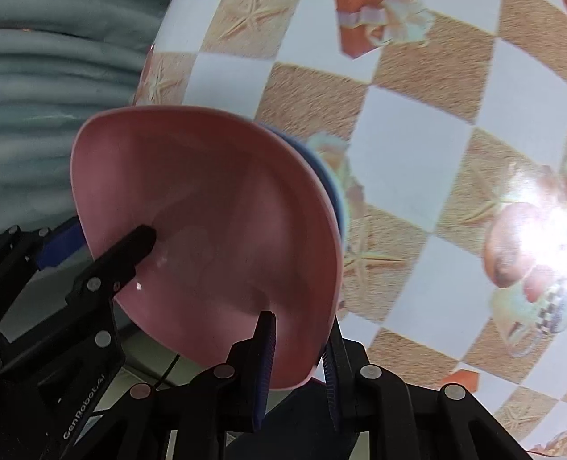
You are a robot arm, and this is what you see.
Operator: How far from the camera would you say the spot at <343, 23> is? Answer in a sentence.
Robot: The range from the camera to the spot at <343, 23> is 22.4 centimetres.
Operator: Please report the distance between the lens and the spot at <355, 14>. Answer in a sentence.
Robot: The camera is separated from the spot at <355, 14> by 21.7 centimetres.
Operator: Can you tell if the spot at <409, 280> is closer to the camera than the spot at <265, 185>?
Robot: no
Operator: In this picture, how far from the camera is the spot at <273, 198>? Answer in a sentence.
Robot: Seen from the camera, the spot at <273, 198> lies at a depth of 11.2 centimetres.
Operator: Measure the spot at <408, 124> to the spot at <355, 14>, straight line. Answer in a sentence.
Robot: The 3D distance between the spot at <408, 124> and the spot at <355, 14> comes to 13.6 centimetres.
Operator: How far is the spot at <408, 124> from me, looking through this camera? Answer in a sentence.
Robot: The spot at <408, 124> has a depth from the camera of 22.6 centimetres.
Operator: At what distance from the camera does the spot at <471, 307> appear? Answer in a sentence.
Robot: From where the picture was taken, the spot at <471, 307> is about 22.9 centimetres away.
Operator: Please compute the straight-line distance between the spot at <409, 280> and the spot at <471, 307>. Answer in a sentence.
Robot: Taking depth into account, the spot at <409, 280> and the spot at <471, 307> are 7.8 centimetres apart.
